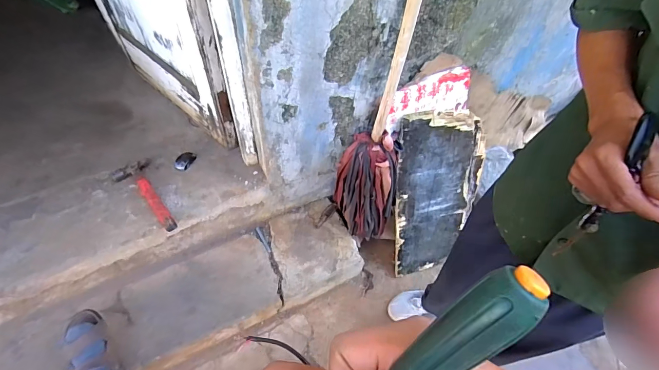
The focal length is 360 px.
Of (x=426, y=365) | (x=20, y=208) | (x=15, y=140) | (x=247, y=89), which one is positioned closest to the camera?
(x=426, y=365)

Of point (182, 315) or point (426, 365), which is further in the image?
point (182, 315)

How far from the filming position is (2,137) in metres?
1.229

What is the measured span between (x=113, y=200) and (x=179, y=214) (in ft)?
0.742

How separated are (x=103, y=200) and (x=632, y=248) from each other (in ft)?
4.326

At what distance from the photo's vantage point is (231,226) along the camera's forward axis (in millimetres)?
1293

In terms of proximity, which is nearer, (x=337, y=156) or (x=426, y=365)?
(x=426, y=365)

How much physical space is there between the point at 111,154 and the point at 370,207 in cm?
92.2

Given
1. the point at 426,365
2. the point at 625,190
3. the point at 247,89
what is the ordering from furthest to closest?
the point at 247,89 → the point at 625,190 → the point at 426,365

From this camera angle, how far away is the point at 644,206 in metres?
0.351

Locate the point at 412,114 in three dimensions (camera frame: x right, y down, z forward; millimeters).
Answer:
(279, -240, 1199)

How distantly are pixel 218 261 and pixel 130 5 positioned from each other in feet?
2.960

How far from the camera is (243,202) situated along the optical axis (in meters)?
1.215

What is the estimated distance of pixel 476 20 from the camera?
1.077 m

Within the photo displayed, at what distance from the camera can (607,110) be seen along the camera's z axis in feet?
1.438

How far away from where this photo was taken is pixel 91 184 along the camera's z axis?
3.820ft

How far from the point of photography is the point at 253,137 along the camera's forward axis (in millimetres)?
1133

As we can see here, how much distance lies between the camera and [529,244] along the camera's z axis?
25.52 inches

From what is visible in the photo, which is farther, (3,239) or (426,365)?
(3,239)

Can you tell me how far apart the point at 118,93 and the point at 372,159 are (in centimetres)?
103.2

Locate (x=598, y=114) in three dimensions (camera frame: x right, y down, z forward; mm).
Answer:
(335, -88, 448)

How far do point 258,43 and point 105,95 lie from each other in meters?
0.923

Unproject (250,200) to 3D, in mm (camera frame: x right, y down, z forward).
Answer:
(-276, 54, 1230)
